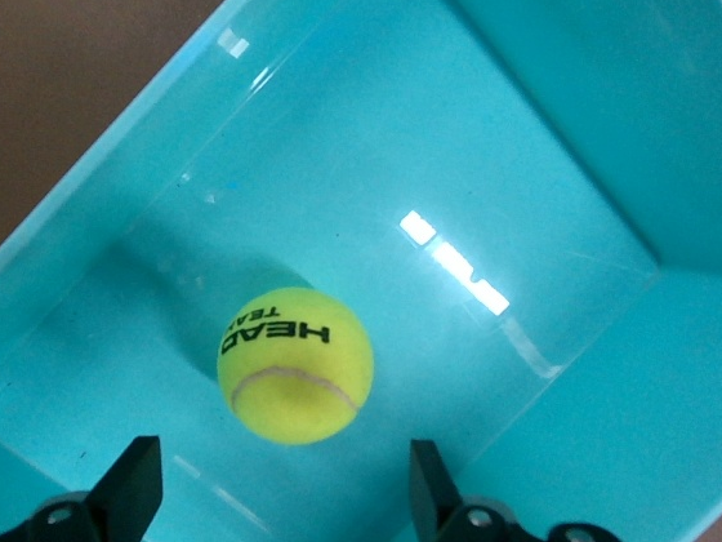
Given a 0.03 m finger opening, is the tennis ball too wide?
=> Yep
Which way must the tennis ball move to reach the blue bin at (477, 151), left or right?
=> right
